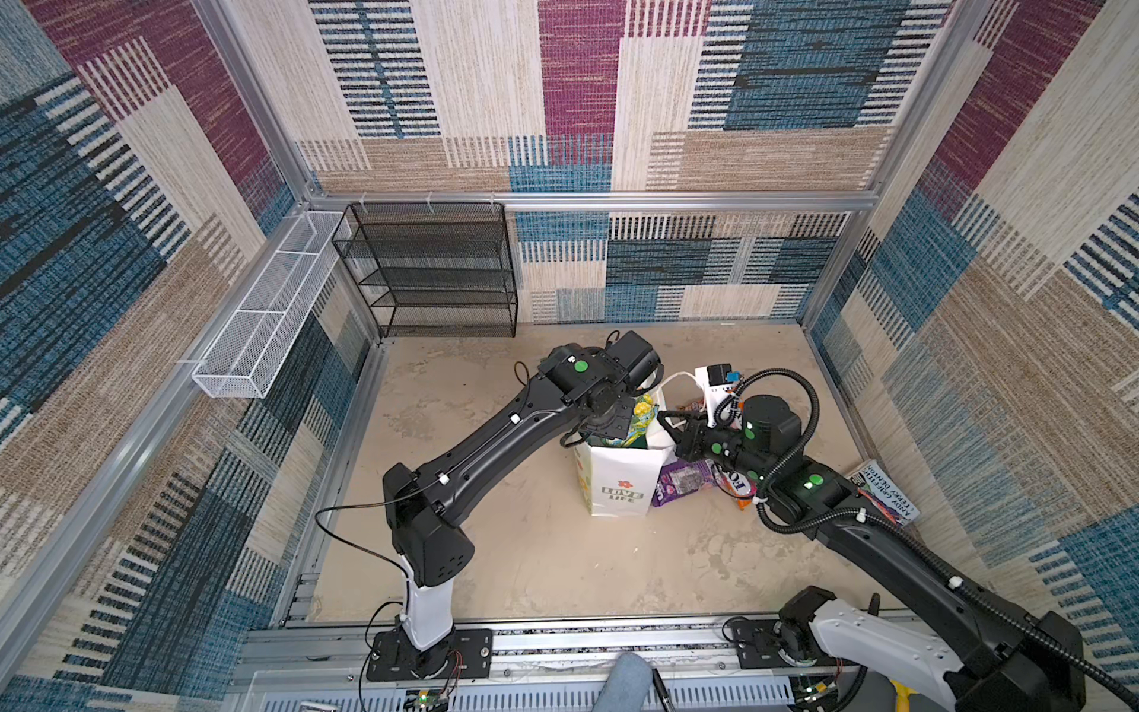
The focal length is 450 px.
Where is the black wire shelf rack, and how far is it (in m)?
(435, 269), 1.135 m
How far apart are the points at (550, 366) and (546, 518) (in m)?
0.484
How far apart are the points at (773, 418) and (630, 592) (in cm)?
45.4
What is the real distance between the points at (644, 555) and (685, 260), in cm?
71.0
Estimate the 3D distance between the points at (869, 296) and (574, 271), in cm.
69.2
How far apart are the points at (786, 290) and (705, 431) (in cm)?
73.8
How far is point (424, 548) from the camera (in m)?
0.434
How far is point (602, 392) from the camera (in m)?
0.509
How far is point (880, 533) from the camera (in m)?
0.496
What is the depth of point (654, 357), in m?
0.591
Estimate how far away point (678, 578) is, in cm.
82.3
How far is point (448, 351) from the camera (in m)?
1.188
